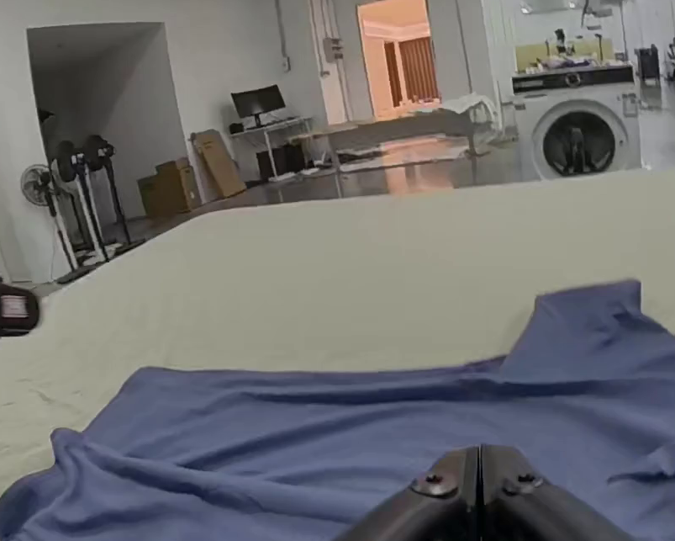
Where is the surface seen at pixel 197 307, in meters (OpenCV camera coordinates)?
(-0.243, 0.063, 0.812)

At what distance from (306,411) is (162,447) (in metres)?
0.159

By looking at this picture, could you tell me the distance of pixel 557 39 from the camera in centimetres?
649.2

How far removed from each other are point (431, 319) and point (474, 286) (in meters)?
0.093

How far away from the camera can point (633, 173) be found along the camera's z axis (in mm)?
957

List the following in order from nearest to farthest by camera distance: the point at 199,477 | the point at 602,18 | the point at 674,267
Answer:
1. the point at 199,477
2. the point at 674,267
3. the point at 602,18

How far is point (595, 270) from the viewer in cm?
56.5

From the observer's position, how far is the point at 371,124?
7.416 feet

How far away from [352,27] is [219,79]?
231.1 cm

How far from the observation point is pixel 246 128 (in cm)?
630.4

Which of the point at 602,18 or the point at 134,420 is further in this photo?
the point at 602,18

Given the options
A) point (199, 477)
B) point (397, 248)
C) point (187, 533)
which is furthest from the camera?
point (397, 248)

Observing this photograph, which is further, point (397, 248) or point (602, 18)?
point (602, 18)

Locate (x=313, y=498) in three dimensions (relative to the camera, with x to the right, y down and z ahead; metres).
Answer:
(-0.027, 0.175, 0.350)

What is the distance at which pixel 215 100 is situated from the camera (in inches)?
242.97

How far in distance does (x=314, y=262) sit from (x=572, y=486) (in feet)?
2.143

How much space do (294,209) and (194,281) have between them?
0.497 meters

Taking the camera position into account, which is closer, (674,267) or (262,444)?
(262,444)

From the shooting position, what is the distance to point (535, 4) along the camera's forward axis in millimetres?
6919

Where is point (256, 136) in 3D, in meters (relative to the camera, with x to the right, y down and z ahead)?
(-1.194, -1.828, 6.593)

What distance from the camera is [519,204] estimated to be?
0.938 metres

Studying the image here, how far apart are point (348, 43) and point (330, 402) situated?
7.556 meters

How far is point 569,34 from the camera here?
6757 mm
